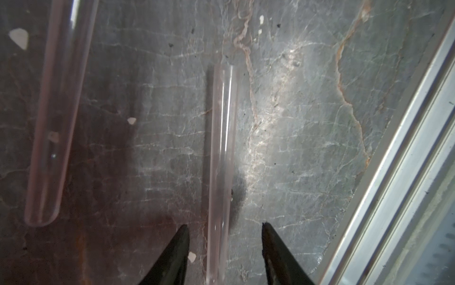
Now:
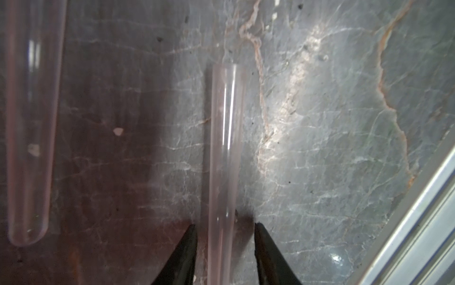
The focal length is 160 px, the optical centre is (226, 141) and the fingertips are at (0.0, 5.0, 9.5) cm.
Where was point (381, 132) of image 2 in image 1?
[342, 121]
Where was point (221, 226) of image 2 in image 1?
[219, 205]
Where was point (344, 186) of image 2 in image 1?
[318, 166]
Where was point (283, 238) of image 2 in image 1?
[271, 213]
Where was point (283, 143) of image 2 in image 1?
[268, 130]
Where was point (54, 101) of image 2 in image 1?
[77, 94]
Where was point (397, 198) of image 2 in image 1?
[359, 176]
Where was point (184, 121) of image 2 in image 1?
[189, 112]
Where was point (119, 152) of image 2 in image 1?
[131, 139]
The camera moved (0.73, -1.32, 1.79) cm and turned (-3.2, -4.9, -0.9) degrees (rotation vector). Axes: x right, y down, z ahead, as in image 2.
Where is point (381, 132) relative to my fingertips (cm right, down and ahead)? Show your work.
Match in image 1: (342, 121)
Lens distortion: small, but non-square pixels can throw off triangulation
Depth by eye ≈ 8.9 cm
Right of the camera = (x − centre x) × depth ÷ focal length = (381 − 226) × 8.9 ÷ 160 = 8.6 cm
Down from the camera = (y − centre y) × depth ÷ focal length = (132 − 141) × 8.9 ÷ 160 = -0.5 cm
From the fingertips = (right, down, depth) − fingertips = (8.6, -0.5, 8.9) − (0.0, 5.0, 9.5) = (8.6, -5.5, -0.6) cm
Would closing now pinch that exact spot? no
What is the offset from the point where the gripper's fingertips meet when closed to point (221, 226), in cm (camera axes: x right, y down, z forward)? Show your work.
Match in image 1: (219, 205)
Lens distortion: small
Corrected for the turn = (219, 205) rotated by (3.2, 4.9, 0.9) degrees = (232, 195)
Disparity in y = 195 − 226 = -31 px
Pixels from centre = 195 − 141 = 54 px
Depth = (focal length × move down − pixels from centre × move ahead) ÷ disparity = (160 × (-1.32) − 54 × 1.79) ÷ (-31) = (-211.2 − 96.66) ÷ (-31) = -307.86 ÷ (-31) = 9.9 cm
Right of the camera ≈ -0.3 cm
Down from the camera ≈ 4.9 cm
From the fingertips = (right, down, depth) − fingertips = (-0.3, 4.9, 9.9) − (0.0, 5.0, 9.5) = (-0.3, -0.1, 0.4) cm
Would closing now pinch that exact spot? yes
